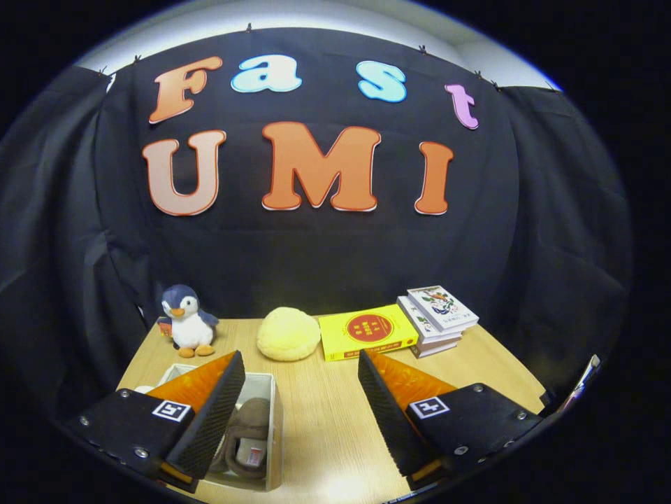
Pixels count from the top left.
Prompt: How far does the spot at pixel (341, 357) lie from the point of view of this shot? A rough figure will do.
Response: Roughly 56 cm from the viewpoint.

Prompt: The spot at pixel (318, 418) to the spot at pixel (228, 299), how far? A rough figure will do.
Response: Estimated: 59 cm.

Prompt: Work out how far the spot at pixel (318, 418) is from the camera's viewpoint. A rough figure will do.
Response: I'd say 36 cm.

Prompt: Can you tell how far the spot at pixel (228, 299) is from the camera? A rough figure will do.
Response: Maybe 77 cm.

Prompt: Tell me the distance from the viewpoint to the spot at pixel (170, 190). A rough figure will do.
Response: It's about 60 cm away.

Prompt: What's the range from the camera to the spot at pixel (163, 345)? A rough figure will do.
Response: It's about 50 cm away.

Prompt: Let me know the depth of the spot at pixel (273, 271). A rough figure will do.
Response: It's 77 cm away.

